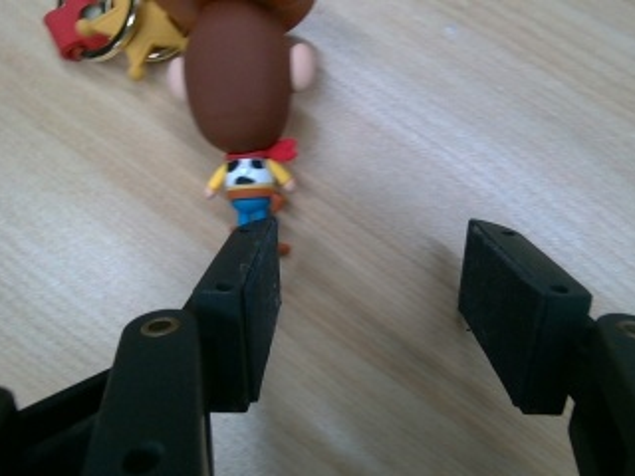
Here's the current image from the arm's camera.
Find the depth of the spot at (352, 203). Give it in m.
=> 0.115 m.
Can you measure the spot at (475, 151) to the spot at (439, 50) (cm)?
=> 3.1 cm.
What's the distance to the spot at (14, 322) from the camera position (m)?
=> 0.116 m.
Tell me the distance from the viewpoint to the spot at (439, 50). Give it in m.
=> 0.120 m.
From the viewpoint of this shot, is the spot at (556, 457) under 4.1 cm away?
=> No.
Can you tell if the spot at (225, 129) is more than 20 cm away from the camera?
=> No.
